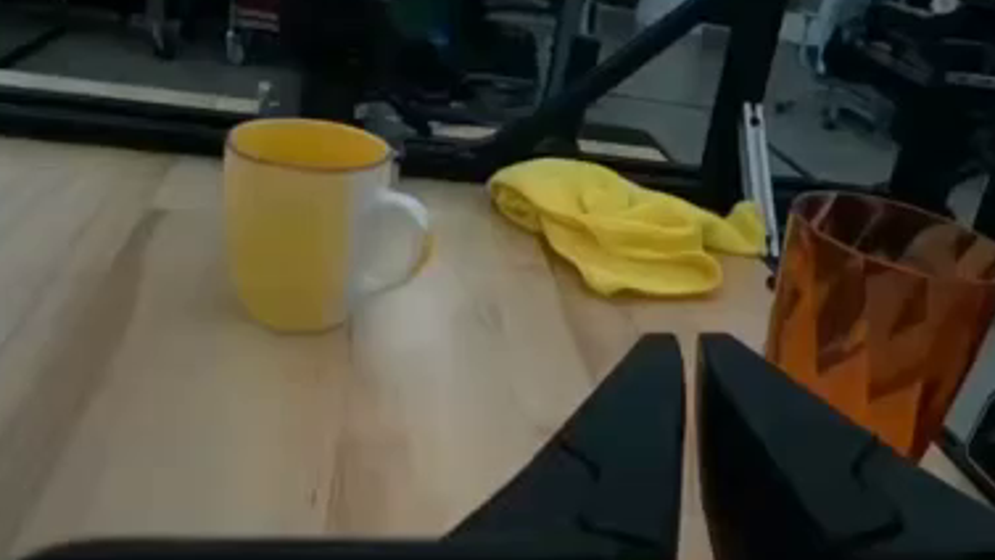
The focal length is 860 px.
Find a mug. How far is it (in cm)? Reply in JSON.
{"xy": [315, 210], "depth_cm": 44.1}
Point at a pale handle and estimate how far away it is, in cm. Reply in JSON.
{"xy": [391, 207], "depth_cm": 46.9}
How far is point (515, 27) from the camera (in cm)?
294.2
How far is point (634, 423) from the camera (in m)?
0.079
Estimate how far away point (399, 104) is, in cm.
79.1
